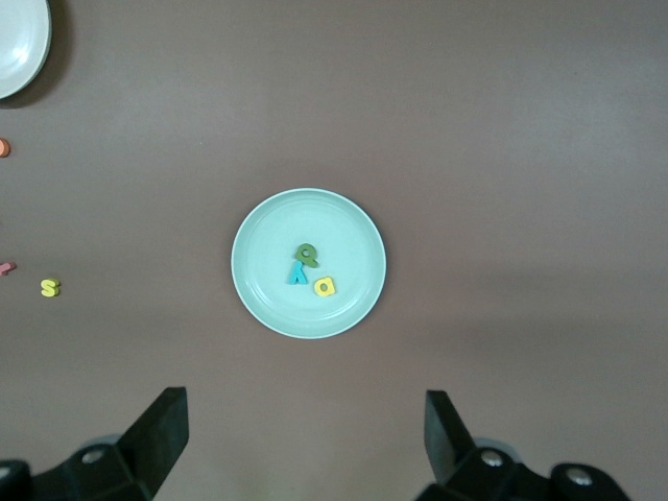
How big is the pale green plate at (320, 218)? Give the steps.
Real span ≈ 19.8 cm
Edge pixels: (232, 263), (385, 263)
Apparent span = 385 - 232 = 153 px
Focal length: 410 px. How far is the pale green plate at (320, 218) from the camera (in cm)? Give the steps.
Distance from the camera = focal length · real span / apparent span = 410 · 19.8 / 153 = 53.1 cm
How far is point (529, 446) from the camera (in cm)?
58.7
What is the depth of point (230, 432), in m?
0.598
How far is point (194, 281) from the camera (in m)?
0.554
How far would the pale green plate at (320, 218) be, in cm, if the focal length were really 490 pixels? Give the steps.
Distance from the camera = focal length · real span / apparent span = 490 · 19.8 / 153 = 63.4 cm
